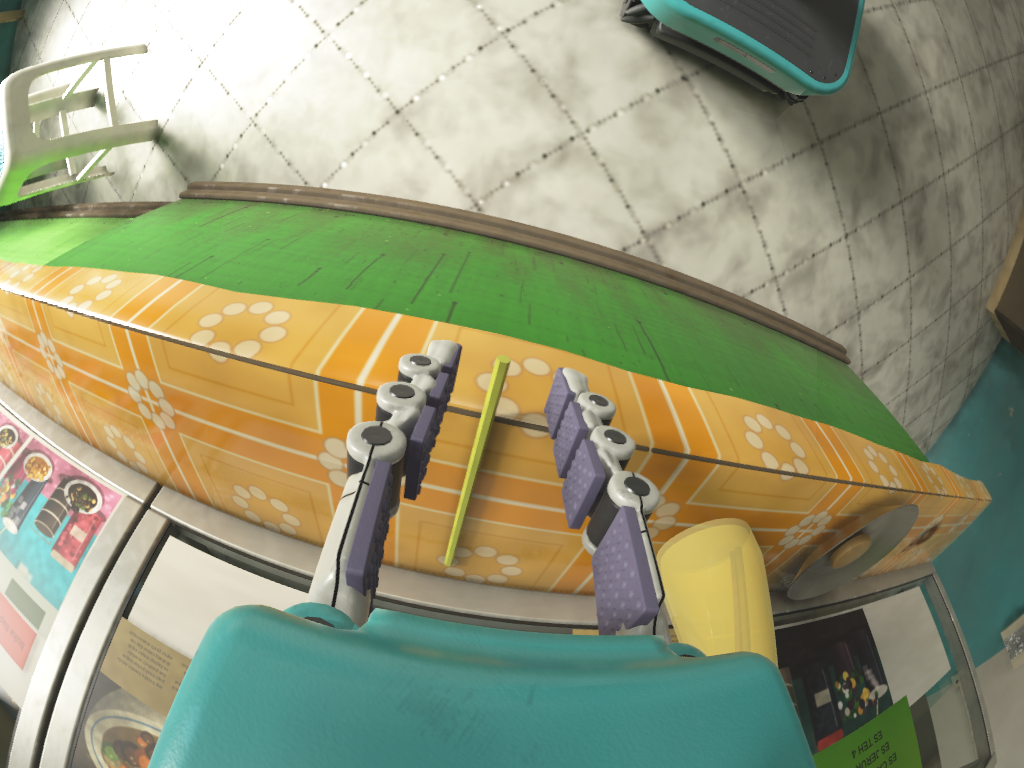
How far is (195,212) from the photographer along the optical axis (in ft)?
1.91

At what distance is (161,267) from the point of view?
0.38 meters

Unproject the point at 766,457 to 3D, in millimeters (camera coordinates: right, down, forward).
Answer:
(186, 54, 239)

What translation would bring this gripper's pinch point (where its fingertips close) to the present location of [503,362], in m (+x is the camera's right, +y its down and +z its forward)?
(-0.001, -0.016, 0.032)

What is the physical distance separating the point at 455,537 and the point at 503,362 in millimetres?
159

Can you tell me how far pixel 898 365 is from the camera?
1029mm

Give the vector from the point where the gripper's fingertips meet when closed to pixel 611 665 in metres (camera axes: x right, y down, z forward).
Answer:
(0.016, 0.031, -0.109)

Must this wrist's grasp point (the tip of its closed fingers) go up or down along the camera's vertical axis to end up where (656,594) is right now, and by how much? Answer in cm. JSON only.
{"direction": "down", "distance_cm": 3.6}

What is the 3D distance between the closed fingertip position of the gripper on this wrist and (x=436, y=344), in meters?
0.03

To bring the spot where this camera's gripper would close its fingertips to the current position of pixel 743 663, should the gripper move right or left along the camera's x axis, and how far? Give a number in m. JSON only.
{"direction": "right", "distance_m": 0.037}

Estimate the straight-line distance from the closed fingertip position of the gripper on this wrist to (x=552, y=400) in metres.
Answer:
0.02

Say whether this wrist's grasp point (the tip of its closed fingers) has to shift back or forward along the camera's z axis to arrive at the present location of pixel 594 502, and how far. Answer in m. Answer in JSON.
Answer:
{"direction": "back", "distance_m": 0.037}

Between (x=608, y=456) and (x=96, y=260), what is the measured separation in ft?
2.60

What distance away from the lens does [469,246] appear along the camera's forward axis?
0.67m

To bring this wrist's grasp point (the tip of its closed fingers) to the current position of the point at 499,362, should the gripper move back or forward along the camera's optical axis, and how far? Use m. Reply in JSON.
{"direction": "forward", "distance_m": 0.032}

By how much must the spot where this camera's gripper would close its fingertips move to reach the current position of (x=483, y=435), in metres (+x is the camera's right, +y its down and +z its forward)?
(-0.012, 0.022, 0.060)

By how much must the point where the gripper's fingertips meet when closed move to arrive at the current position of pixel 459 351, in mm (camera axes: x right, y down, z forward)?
(-18, -19, 7)

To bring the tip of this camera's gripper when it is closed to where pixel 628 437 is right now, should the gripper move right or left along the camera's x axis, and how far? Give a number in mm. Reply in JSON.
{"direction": "right", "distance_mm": 41}

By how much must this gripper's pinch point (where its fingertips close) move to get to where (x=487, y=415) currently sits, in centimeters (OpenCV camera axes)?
(-1.0, 1.0, 5.2)
